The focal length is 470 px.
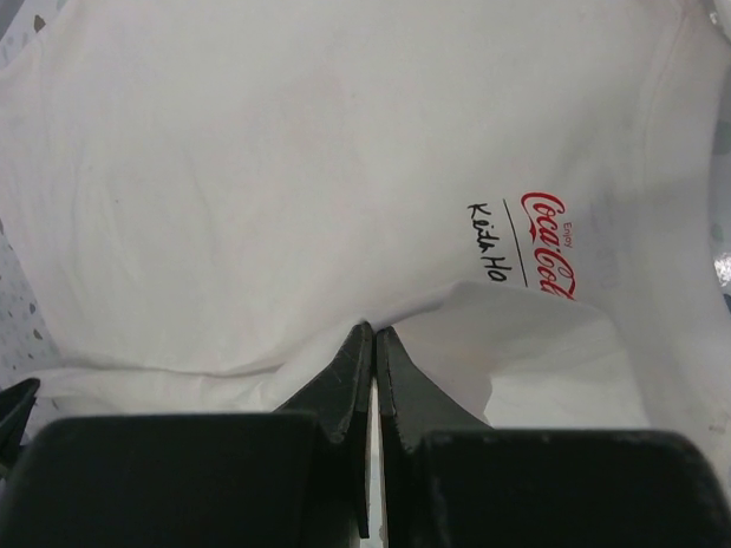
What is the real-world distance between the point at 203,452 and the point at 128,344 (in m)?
0.505

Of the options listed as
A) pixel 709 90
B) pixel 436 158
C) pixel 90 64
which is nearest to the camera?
pixel 709 90

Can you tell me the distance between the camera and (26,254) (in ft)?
1.735

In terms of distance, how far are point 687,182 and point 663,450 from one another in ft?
0.687

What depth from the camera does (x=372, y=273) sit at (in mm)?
296

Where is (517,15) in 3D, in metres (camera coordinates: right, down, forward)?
(0.070, -0.118, 0.209)

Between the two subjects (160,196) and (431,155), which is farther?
(160,196)

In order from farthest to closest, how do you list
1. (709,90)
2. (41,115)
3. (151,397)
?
(151,397)
(41,115)
(709,90)

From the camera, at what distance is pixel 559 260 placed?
0.234 meters

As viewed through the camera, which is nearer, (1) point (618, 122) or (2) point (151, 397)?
(1) point (618, 122)

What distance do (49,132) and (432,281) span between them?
38.6cm

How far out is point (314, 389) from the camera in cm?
9.0

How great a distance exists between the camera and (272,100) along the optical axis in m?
0.292

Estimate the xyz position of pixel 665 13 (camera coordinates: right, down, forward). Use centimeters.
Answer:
(12.1, -10.5, 18.2)

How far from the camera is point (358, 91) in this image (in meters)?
0.261

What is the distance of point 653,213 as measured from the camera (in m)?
0.206

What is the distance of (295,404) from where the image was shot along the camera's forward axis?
8.3 centimetres

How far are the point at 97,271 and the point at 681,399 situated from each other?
0.490 m

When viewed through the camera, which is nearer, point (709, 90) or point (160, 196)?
point (709, 90)

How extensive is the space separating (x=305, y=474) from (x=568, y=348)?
22.5cm

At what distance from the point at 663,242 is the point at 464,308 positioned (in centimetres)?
9.6

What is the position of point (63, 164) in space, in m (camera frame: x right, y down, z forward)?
(-0.279, -0.101, 0.433)

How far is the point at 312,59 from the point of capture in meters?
0.269
